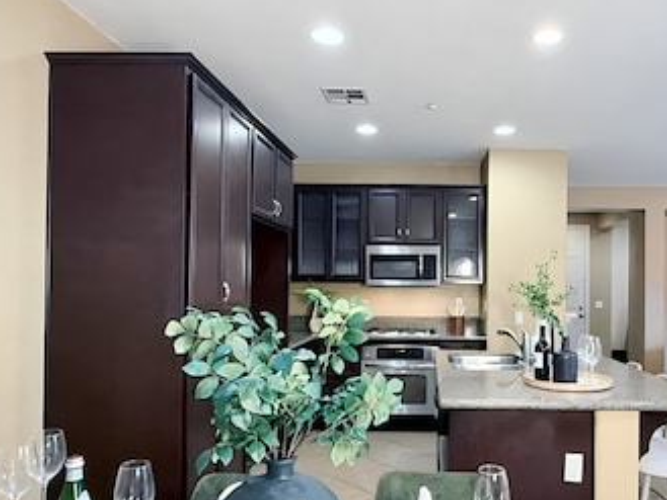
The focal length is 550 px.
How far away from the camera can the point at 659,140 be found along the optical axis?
14.7 ft

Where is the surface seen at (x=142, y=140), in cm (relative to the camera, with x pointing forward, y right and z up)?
(286, -85, 49)

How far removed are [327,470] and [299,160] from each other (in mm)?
3163

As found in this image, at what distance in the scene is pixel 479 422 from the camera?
2.31 m

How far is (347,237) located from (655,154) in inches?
123

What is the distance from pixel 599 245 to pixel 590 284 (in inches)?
24.3

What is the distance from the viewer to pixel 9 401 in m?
2.57

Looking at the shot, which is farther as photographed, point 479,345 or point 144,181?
point 479,345

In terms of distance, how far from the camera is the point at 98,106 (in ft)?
9.46

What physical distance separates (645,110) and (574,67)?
1.03 metres

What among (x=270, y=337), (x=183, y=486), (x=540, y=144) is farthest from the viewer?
(x=540, y=144)

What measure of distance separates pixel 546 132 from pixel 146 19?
119 inches

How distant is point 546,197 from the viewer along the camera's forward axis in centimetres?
494

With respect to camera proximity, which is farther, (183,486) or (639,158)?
(639,158)

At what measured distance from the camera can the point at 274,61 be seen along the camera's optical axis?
11.3 ft

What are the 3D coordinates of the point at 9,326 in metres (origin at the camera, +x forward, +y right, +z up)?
(2.62, -1.36, -0.36)

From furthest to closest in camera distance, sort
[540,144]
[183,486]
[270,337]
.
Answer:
[540,144], [183,486], [270,337]

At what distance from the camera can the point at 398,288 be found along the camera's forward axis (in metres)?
5.89

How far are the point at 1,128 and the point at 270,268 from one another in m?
2.90

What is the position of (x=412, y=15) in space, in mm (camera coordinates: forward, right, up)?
(2772, 412, 1119)

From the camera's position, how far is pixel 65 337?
2.81 meters

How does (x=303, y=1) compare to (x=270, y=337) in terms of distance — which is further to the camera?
(x=303, y=1)

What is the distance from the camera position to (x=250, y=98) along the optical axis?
4107 mm
